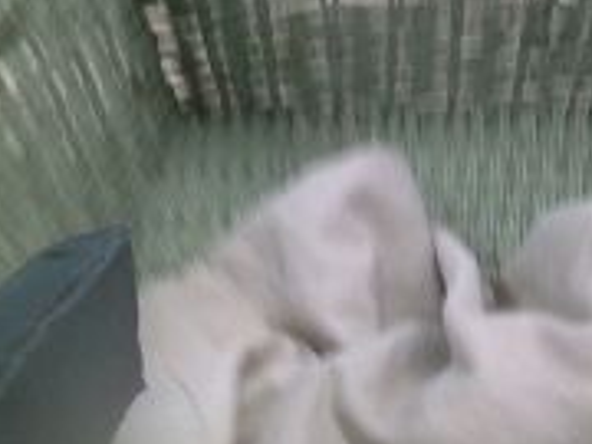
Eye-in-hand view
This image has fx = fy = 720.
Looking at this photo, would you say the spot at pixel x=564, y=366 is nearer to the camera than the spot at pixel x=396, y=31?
yes
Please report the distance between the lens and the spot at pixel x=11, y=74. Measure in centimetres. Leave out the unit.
22.4
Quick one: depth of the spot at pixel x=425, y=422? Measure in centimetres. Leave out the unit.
12.7
